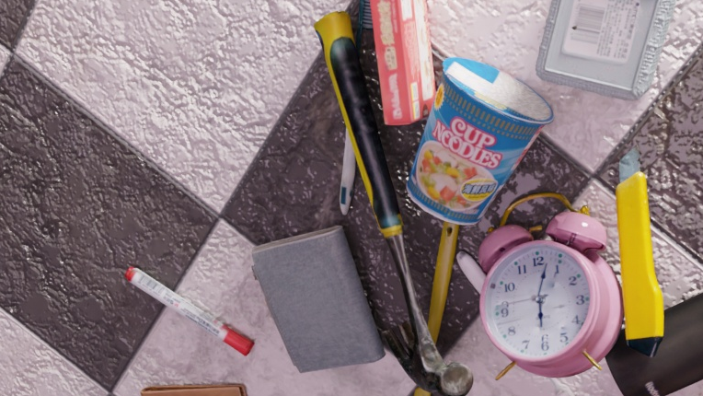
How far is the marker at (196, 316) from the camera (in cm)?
84.3
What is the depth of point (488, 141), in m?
0.639
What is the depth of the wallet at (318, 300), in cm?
79.4
